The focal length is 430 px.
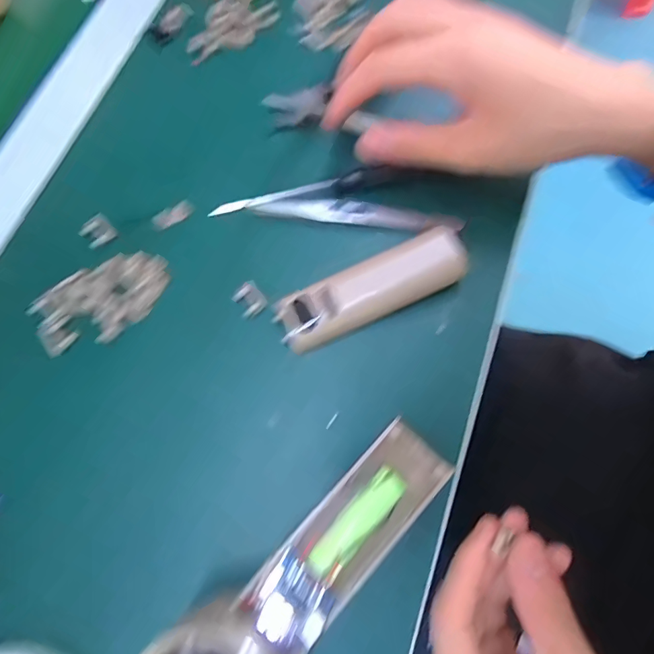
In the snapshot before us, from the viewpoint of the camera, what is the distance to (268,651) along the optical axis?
162 millimetres

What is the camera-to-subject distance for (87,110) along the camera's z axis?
0.32 metres

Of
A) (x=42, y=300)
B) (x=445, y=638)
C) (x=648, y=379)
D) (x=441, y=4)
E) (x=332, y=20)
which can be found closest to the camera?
(x=445, y=638)

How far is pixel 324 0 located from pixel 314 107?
3.91 inches

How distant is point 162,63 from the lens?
1.047 feet

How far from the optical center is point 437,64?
0.690 feet

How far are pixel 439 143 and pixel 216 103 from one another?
193 mm

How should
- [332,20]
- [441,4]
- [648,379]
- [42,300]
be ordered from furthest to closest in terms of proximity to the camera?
[648,379], [332,20], [42,300], [441,4]

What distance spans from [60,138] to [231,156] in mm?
125

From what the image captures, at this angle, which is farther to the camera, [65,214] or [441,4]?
[65,214]

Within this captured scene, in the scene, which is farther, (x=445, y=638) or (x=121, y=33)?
(x=121, y=33)

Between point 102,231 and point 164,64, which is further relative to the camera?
point 164,64

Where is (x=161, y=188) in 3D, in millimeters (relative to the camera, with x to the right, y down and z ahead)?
(-135, -113, 349)

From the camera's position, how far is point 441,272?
0.24 metres

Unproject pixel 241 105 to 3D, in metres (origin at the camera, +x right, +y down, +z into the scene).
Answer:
(-0.067, -0.172, 0.335)

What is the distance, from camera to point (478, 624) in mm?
202

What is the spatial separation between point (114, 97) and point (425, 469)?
1.120ft

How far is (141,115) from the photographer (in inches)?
13.06

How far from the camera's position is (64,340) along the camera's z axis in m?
0.24

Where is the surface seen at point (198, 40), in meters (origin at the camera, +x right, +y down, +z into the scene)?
(-0.093, -0.206, 0.309)

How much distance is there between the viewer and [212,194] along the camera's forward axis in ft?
1.19

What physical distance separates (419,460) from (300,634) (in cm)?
8.6

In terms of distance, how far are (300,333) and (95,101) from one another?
0.839 ft
